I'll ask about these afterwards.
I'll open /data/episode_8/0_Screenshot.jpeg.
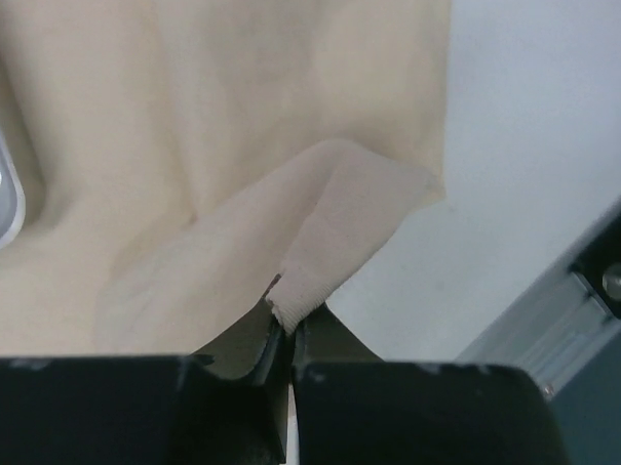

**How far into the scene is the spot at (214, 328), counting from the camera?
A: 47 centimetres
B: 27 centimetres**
B

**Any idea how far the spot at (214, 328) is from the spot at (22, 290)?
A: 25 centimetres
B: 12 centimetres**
B

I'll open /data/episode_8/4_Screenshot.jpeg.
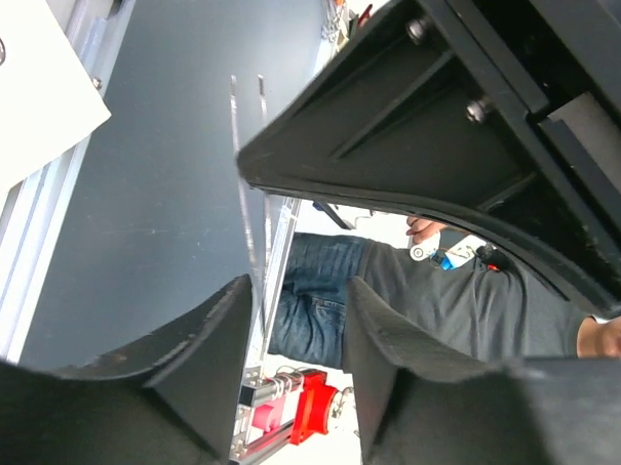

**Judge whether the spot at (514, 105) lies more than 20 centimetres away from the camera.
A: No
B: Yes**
A

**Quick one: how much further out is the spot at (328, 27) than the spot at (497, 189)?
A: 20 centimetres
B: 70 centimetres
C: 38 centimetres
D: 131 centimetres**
B

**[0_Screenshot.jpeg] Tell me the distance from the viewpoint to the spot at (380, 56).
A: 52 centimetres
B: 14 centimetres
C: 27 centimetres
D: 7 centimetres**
C

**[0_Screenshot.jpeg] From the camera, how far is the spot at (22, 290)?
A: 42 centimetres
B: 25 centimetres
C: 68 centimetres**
B

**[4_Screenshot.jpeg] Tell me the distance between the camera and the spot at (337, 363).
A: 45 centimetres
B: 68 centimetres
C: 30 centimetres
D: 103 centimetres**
D

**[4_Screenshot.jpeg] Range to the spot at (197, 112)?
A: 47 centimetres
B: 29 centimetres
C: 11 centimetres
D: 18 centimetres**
A

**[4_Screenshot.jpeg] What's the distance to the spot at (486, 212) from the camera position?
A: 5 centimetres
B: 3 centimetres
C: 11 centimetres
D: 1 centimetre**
C

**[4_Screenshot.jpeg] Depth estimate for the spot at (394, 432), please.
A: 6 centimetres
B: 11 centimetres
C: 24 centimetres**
A

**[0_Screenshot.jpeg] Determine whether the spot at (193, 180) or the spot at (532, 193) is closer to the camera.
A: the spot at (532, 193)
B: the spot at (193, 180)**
B

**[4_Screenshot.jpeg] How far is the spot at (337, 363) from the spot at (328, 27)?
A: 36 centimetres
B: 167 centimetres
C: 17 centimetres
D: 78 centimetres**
D

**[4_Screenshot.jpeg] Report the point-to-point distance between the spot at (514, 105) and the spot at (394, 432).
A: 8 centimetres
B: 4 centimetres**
A

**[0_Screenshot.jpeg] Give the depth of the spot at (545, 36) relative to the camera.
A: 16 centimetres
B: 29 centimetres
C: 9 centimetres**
B

